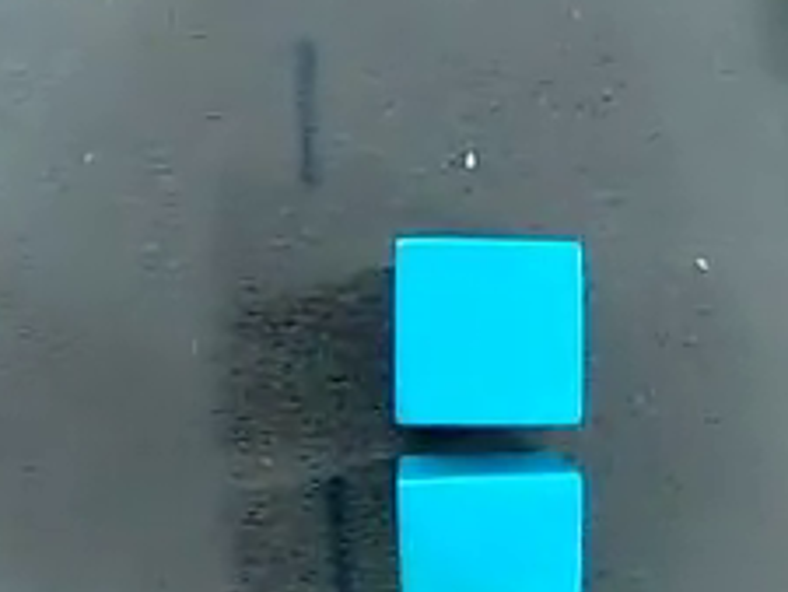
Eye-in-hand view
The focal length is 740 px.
**Question:** Jaw opening for the blue cube at (488,310)? In inches, please. Leave out the unit.
**Answer:** 1.2

**Question:** Tell me the distance from the viewpoint to the blue cube at (488,310). In inches, please. Leave out the unit.
**Answer:** 4.5

